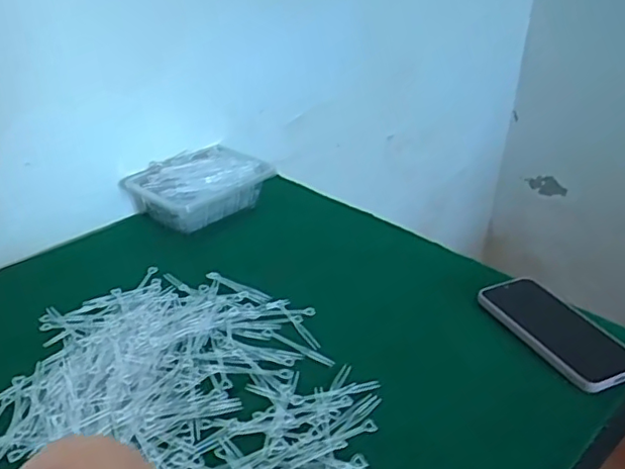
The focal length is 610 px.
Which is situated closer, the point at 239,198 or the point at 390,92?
the point at 239,198

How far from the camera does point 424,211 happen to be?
1425 mm

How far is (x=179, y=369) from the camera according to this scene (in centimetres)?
56.9

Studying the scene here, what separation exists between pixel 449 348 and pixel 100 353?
35.5 centimetres

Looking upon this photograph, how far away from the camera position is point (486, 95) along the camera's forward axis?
1.349 metres

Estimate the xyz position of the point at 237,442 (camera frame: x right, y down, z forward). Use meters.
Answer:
(-0.061, 0.170, 0.501)

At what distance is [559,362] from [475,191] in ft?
3.254

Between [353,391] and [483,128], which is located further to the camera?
[483,128]

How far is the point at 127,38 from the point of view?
828mm

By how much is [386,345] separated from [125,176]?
40.5 cm

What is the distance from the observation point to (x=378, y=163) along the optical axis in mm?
1254

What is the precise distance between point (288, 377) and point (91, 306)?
0.232 metres

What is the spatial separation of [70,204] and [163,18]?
28.9 centimetres

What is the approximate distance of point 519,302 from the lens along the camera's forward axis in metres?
0.649

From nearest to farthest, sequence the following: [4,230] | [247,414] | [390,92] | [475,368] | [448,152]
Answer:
[247,414]
[475,368]
[4,230]
[390,92]
[448,152]

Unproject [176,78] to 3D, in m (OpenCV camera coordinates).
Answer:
(-0.192, -0.220, 0.856)

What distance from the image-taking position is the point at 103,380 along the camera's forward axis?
1.797 ft

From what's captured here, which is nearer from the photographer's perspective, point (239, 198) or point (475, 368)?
point (475, 368)

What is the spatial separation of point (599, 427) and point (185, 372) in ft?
1.207

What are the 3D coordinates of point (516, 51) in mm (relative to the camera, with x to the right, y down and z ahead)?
(465, -419, 1435)

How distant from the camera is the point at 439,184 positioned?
1400 millimetres

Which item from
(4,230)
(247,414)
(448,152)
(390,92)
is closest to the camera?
(247,414)

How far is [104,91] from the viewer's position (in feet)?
2.676
